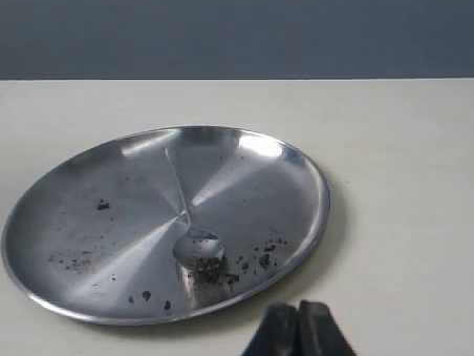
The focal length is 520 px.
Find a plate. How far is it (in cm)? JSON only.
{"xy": [272, 182], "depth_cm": 45.7}
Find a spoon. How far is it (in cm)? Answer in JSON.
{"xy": [192, 230], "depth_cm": 40.5}
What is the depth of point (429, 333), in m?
0.326
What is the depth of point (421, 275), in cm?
36.7
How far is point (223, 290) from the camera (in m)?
0.353
